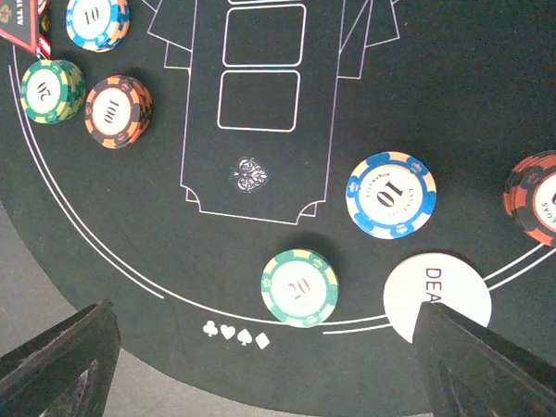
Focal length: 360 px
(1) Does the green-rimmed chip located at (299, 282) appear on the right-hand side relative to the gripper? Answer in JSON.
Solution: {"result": true}
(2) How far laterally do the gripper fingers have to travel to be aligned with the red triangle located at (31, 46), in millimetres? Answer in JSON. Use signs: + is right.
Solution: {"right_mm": -155}
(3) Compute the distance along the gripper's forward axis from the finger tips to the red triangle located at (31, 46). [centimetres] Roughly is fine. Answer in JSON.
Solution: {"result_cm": 18}
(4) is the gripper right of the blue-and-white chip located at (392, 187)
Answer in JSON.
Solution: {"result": false}
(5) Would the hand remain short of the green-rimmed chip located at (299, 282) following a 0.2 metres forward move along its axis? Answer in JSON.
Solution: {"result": false}
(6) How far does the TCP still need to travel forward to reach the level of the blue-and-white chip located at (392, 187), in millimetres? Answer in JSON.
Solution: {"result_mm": 83}
